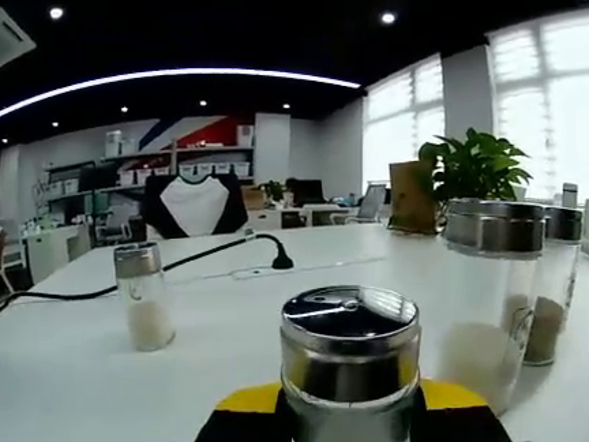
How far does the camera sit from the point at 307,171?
556.8 cm.
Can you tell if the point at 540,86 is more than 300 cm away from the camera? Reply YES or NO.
NO.
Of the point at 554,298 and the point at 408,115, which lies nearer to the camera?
The point at 554,298.
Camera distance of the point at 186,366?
19.1 cm.
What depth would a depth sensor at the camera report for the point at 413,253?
57.4 cm.
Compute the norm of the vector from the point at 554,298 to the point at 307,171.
553.4 cm.
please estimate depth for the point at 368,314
7.6 cm.
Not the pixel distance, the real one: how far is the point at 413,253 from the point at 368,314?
55.2 cm.
